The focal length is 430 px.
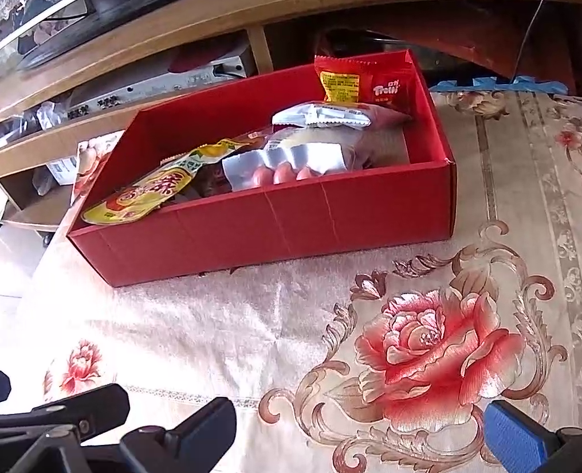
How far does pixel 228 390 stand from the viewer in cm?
25.3

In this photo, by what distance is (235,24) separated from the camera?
398mm

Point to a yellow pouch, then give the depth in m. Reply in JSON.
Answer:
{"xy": [137, 196], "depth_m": 0.312}

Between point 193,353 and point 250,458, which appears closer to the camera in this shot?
point 250,458

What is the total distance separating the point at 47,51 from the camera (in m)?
0.642

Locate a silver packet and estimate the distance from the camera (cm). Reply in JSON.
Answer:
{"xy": [323, 114], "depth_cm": 28.8}

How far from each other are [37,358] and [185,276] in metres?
0.161

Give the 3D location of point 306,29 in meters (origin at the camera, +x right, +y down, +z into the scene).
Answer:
(0.010, -0.253, 0.477)

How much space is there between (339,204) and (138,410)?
19.1cm

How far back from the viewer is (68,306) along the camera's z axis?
35.1cm

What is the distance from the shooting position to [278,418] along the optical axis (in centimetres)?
23.2

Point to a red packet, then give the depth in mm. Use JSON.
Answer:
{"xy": [364, 81], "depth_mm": 334}

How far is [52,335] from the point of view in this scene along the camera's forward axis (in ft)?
1.091

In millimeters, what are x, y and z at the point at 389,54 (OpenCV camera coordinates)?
(84, -172, 365)

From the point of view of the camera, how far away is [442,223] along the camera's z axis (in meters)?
0.272

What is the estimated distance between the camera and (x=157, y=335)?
0.298 metres

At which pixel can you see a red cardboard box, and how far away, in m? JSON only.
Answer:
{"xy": [297, 227], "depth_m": 0.283}

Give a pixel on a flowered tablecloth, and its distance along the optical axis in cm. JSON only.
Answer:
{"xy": [297, 320], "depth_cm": 27.4}

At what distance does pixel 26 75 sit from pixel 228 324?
70.2 cm

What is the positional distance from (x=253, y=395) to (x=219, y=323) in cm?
6.3

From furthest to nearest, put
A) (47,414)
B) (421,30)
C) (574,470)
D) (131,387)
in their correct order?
(421,30), (131,387), (47,414), (574,470)

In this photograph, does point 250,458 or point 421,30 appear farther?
point 421,30
